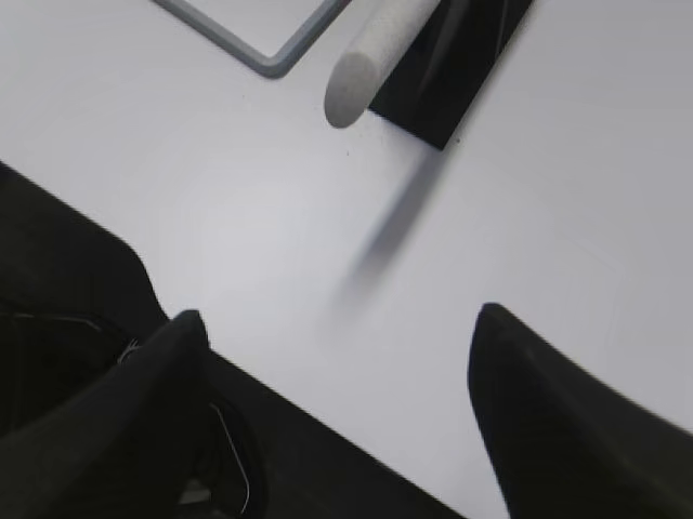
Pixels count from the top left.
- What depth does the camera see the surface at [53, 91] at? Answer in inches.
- ~14 inches
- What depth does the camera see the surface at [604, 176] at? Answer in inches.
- ~14 inches
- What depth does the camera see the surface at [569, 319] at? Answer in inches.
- ~13 inches
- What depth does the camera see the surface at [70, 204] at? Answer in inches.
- ~13 inches
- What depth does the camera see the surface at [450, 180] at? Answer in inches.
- ~14 inches
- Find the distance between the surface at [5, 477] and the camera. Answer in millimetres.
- ~62 millimetres
